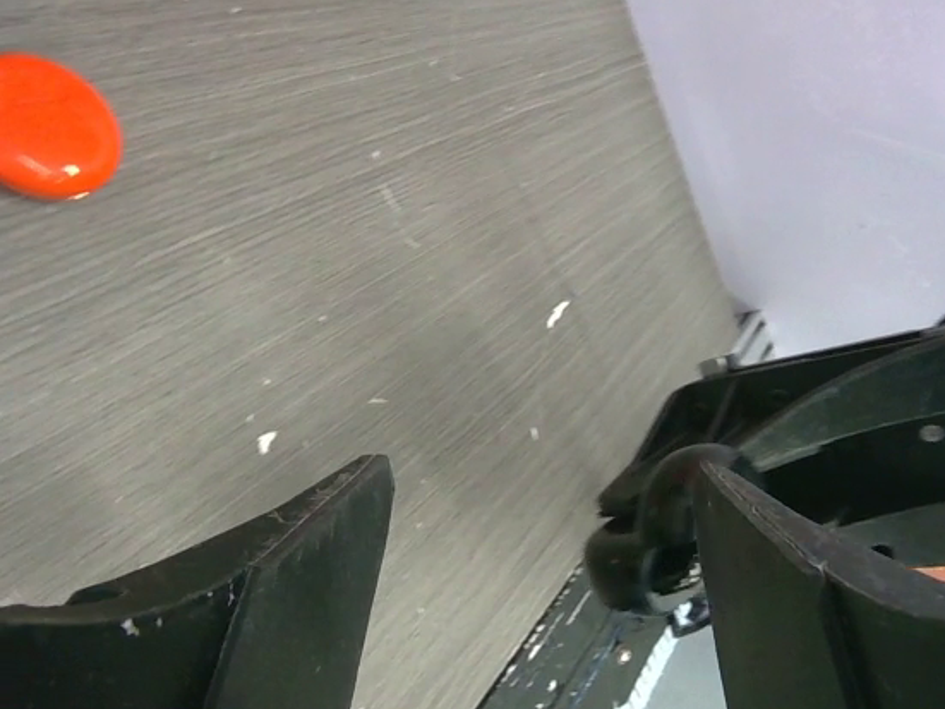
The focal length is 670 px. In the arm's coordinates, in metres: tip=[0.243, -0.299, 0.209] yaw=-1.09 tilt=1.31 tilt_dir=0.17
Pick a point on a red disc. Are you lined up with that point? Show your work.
Red disc: pixel (59, 129)
Going straight down, the gripper lands at: (179, 517)
Offset right in the picture ≈ -0.071 m
Offset up in the picture ≈ 0.127 m
Picture right, in the arm's axes = (cos(yaw), sin(yaw)) = (cos(-1.09), sin(-1.09)) = (0.462, -0.887)
Picture up, in the arm's axes = (-sin(yaw), cos(yaw)) = (0.887, 0.462)
Move = offset right × picture right + offset up × picture up = -0.071 × (0.462, -0.887) + 0.127 × (0.887, 0.462) = (0.080, 0.122) m
Goal = tip + move = (0.243, -0.299) + (0.080, 0.122) = (0.323, -0.177) m
Distance to move = √(0.080² + 0.122²) = 0.146 m
Lined up (within 0.02 m)? 0.146 ≥ 0.02, so no
